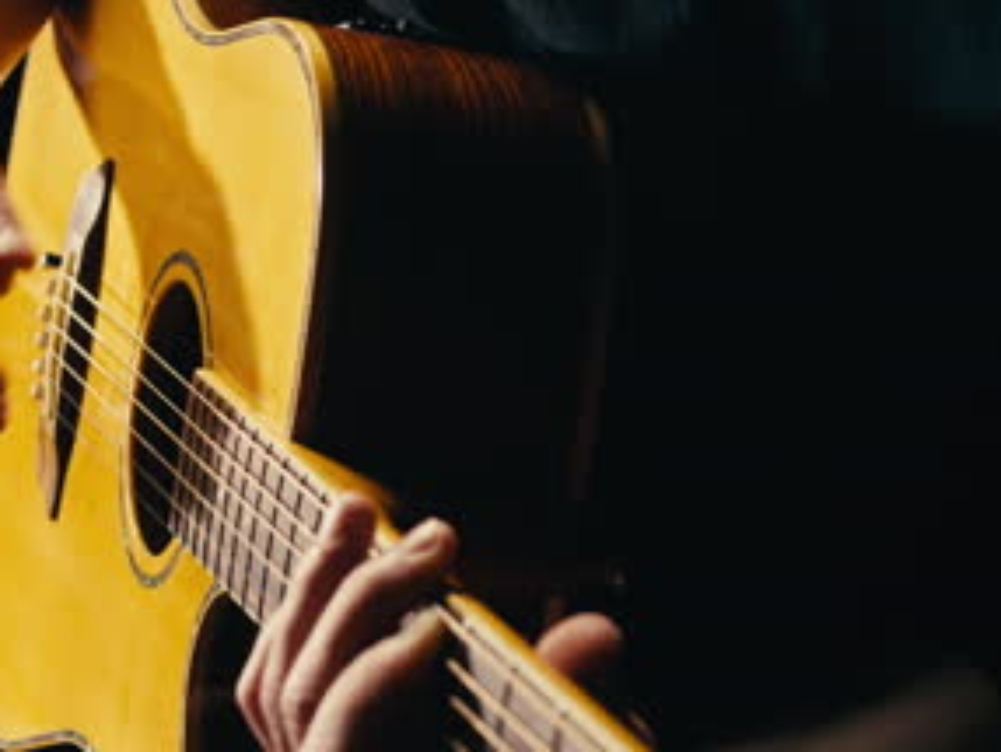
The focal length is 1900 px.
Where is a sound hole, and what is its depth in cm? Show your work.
Position in the image: (166, 417)
Edges: (155, 554), (176, 281)
Size in pixels = sqrt((176 - 155)**2 + (554 - 281)**2) = 274 px
Physical size ~ 10.2 cm
Depth = focal length * physical size / size in pixels = 1900 * 10.2 / 274 = 70.7 cm
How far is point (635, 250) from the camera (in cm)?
64.6
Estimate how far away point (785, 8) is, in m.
0.58
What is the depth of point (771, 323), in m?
0.64
